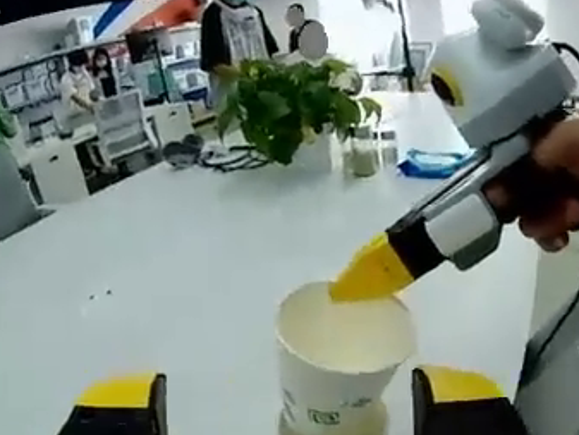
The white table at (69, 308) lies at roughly 52 cm from the camera.
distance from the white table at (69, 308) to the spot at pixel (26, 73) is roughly 508 cm
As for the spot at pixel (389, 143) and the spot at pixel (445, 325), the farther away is the spot at pixel (389, 143).
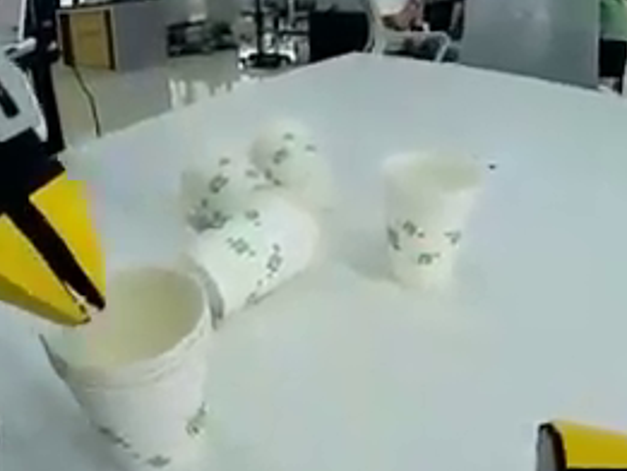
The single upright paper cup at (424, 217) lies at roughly 34 cm from the camera.
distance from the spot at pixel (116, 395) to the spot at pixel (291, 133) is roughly 34 cm
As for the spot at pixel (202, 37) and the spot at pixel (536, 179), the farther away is the spot at pixel (202, 37).
